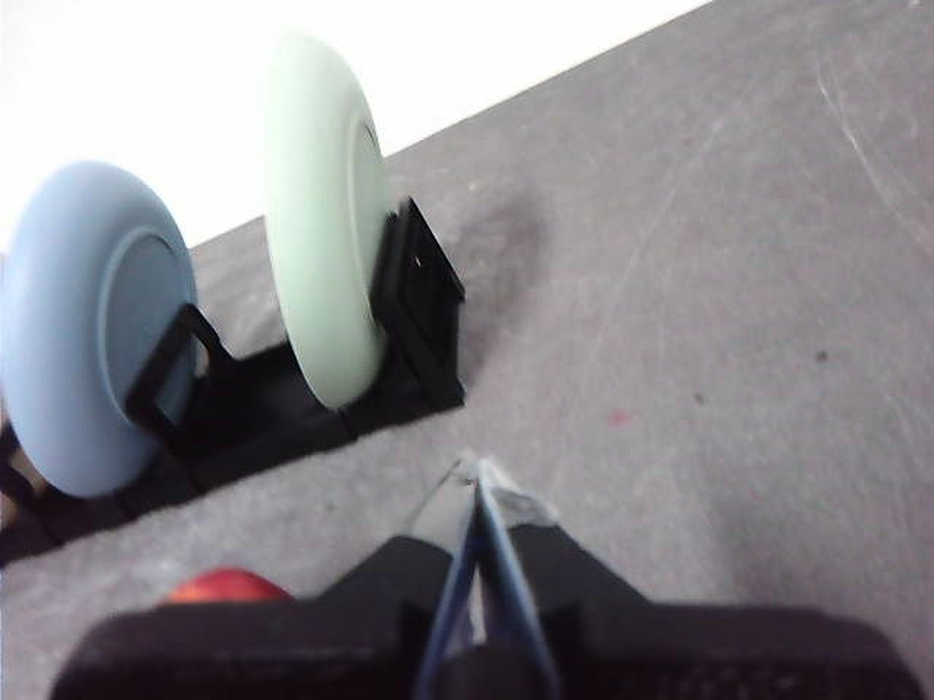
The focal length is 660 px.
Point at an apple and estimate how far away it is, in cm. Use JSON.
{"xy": [226, 588], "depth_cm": 24.6}
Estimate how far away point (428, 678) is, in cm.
7.4
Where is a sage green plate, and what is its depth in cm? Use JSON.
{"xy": [329, 219], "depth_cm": 28.9}
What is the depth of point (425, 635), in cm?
7.1
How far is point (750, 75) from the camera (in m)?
0.512
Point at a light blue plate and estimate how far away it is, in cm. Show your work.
Pixel: (97, 325)
Edge pixels: (49, 481), (126, 173)
Size in the image = √((126 − 49)² + (481 − 173)²) = 317 px
Real size ≈ 18.2 cm
Distance from the camera = focal length × real size ÷ size in the image = 660 × 18.2 ÷ 317 = 37.9 cm
